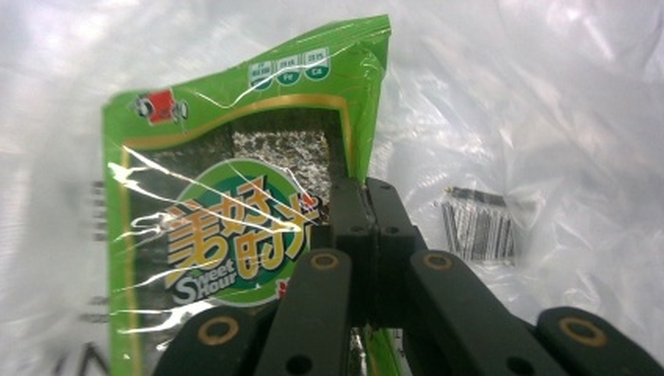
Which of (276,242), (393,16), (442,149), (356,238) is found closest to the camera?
(356,238)

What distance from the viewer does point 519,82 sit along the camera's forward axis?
0.14m

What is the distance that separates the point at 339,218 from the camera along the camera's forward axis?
0.09m

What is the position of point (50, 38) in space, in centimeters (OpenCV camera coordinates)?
(-14.0, -7.4, 16.9)

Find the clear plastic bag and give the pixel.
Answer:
(564, 126)

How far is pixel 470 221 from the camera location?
132mm

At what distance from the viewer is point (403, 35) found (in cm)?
15.7

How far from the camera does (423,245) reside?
0.269 feet

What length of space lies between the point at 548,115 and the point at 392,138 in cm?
5.9

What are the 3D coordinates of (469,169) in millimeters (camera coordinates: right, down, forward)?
(55, -7, 135)

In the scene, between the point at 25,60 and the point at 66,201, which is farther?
the point at 25,60

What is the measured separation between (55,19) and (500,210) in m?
0.23

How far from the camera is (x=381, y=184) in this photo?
4.41 inches

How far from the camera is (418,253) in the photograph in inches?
2.96

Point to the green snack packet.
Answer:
[235, 227]

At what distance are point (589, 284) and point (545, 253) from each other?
17mm

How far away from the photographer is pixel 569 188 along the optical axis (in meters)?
0.12

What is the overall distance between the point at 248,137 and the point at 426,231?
77mm

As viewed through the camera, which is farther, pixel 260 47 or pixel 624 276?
pixel 260 47
